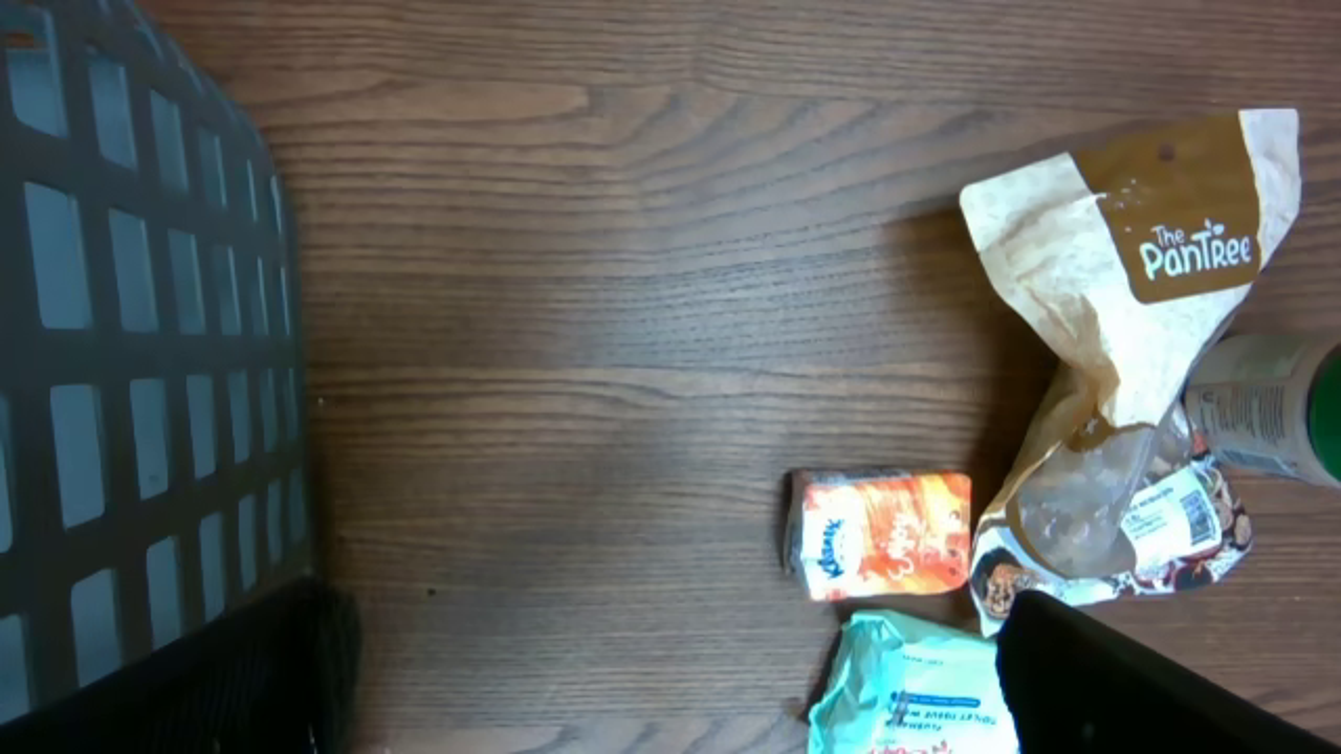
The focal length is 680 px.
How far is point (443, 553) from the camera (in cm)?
29.8
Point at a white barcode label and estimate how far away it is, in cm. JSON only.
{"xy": [1170, 522], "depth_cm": 30.4}
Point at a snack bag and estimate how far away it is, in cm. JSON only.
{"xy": [876, 522], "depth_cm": 29.0}
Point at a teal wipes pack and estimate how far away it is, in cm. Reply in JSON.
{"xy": [910, 702], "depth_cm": 29.4}
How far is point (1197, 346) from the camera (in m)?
0.254
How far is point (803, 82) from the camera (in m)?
0.305
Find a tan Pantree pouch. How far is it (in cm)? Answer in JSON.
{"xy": [1128, 231], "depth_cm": 24.7}
